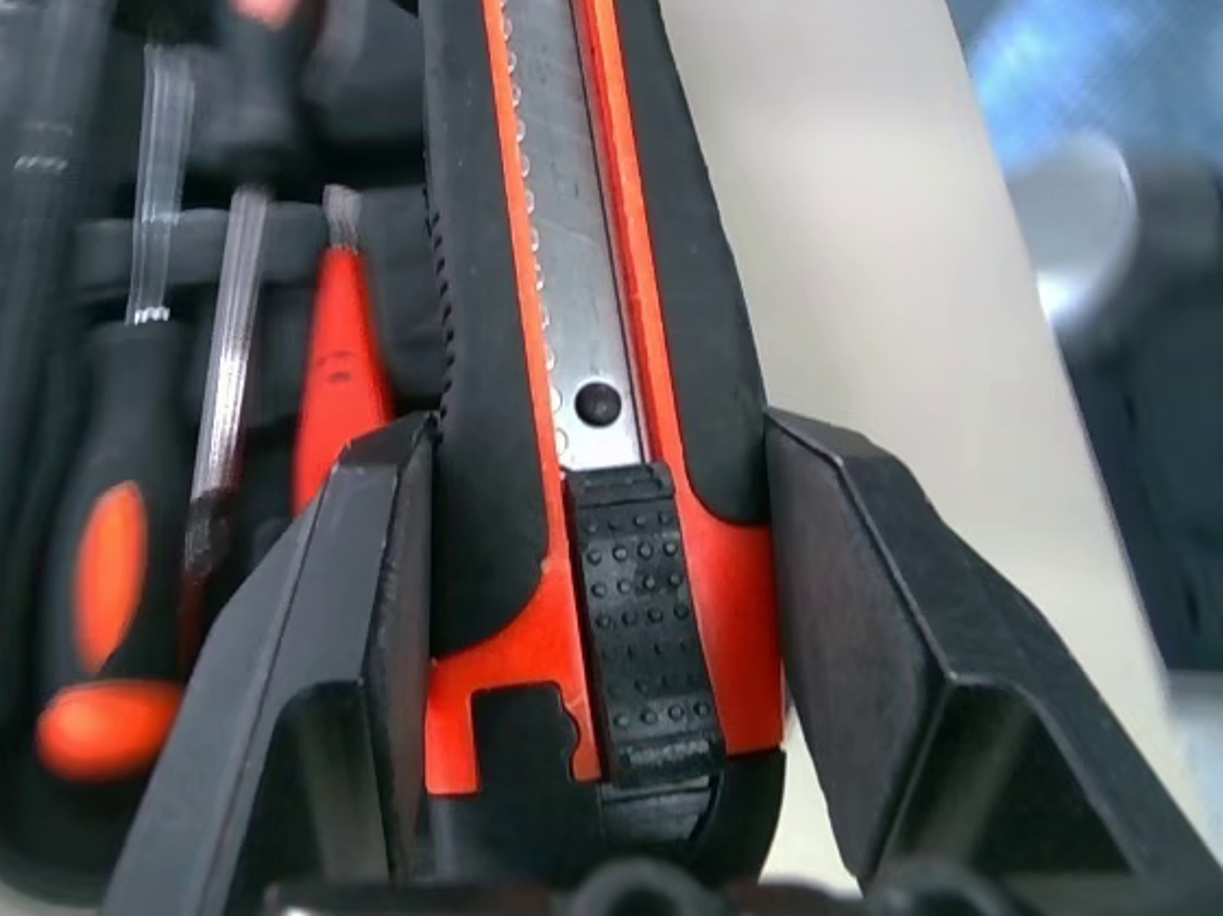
(1) the orange-black utility knife located at (604,677) vs the screwdriver handle located at (112,633), which is further away
Answer in JSON.
Solution: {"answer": "screwdriver handle"}
(2) how wide would u say the screwdriver handle located at (112,633) is
Report lengths in millimeters. Answer in JSON.
Solution: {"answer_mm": 22}
(3) Along its longest axis, how long is the screwdriver handle located at (112,633) in millimeters? Answer in JSON.
Solution: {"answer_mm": 85}
